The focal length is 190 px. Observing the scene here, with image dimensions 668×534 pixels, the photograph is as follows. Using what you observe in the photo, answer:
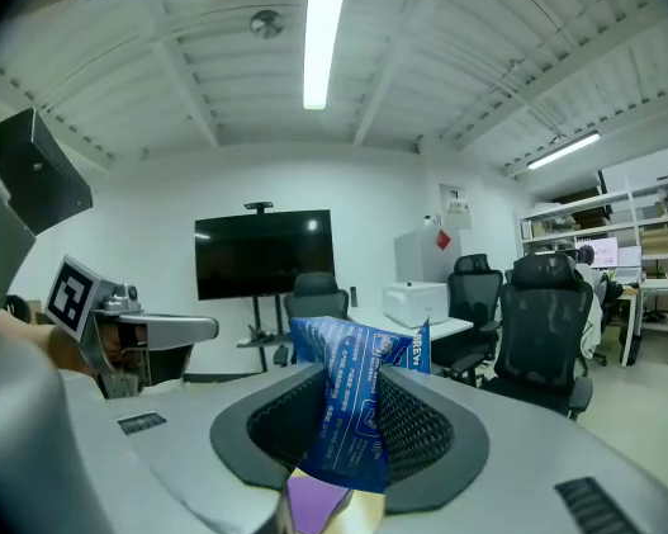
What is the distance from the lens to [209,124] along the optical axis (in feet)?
7.12

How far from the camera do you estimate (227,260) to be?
198.1 centimetres

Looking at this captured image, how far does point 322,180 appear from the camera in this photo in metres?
2.79

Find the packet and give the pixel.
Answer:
[356,405]

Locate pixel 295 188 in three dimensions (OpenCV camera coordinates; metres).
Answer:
(-0.568, -1.158, 2.712)

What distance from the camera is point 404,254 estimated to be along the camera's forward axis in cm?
252.6

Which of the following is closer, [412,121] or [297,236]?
[297,236]

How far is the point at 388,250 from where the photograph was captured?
282.8 cm

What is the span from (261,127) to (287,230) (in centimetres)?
203.7

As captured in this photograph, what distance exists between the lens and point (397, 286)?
163.3 centimetres

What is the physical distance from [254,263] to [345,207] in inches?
60.99

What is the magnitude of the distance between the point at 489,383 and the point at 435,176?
10.453 ft

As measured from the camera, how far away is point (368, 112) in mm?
2238

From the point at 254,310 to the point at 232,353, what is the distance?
0.68 meters

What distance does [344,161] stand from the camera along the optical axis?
2.89 meters

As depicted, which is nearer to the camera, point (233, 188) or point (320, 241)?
point (320, 241)

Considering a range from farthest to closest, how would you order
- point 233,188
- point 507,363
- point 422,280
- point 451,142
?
point 451,142 > point 233,188 > point 422,280 > point 507,363

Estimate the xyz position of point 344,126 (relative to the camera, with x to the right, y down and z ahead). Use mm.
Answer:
(143, -2372, 2821)
